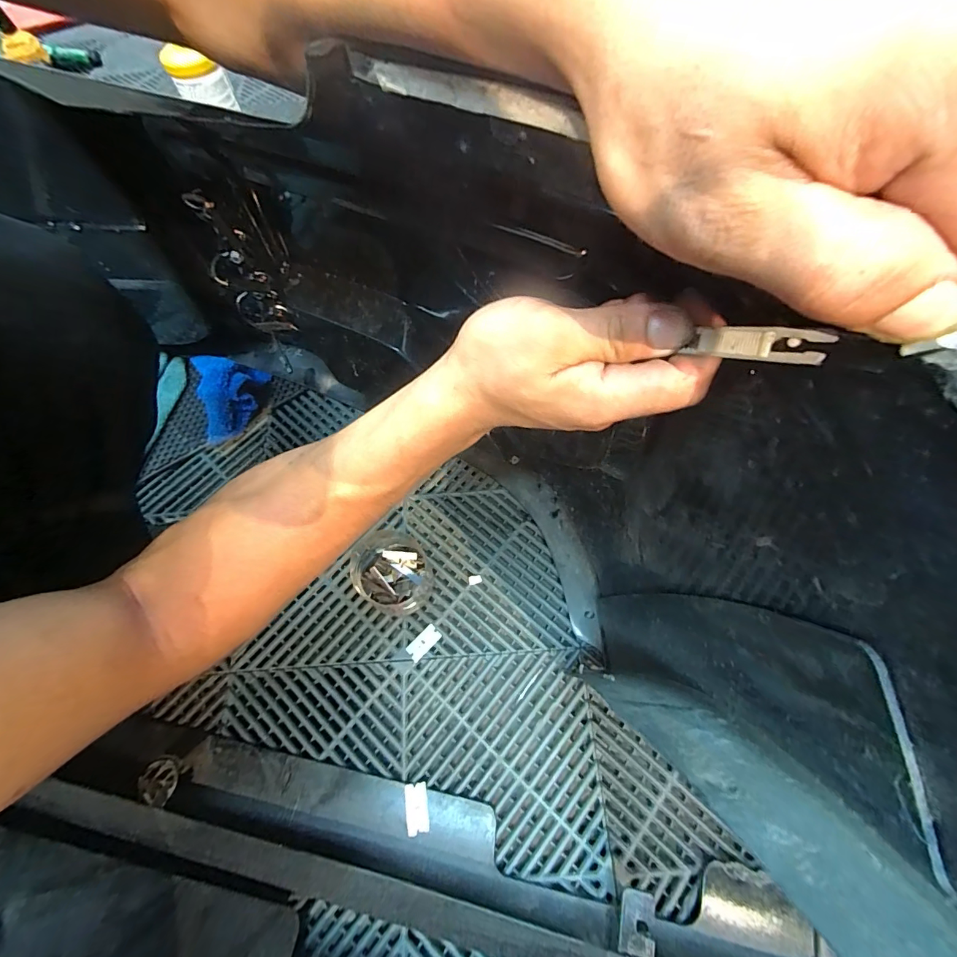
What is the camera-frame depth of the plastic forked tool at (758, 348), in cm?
15.6
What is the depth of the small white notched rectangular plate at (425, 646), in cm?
49.3
